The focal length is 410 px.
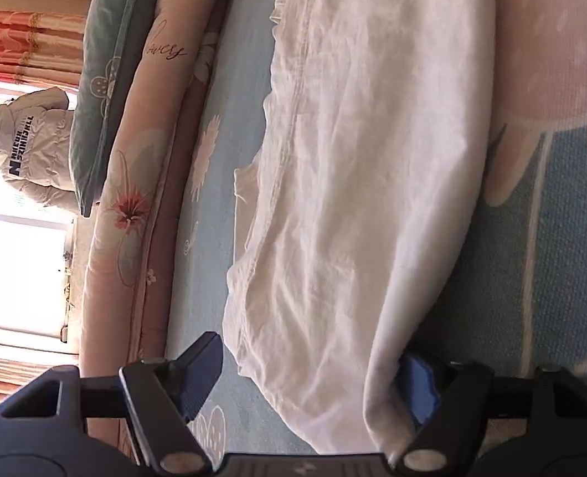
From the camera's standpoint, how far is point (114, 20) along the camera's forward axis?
0.777 meters

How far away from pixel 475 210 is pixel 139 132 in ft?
2.412

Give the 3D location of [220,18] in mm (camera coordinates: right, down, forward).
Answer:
(-161, -480, 801)

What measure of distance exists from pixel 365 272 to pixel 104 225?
70.9cm

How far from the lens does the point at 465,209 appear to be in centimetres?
13.3

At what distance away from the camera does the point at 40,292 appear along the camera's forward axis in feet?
7.170

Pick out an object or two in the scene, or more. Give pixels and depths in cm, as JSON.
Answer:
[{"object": "white garment", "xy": [364, 136], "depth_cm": 19.7}]

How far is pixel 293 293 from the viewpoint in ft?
0.774

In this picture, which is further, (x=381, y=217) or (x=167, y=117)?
(x=167, y=117)

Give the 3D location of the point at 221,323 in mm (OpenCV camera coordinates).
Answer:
(-73, 85, 406)

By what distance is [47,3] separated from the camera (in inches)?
73.79

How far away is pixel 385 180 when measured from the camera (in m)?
0.181

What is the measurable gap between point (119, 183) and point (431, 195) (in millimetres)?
729

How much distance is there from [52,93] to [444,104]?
6.080 feet

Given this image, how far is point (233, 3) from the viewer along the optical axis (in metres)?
0.731

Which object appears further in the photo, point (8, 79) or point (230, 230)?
point (8, 79)

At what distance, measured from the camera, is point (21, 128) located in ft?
4.639

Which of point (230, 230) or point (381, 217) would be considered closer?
point (381, 217)
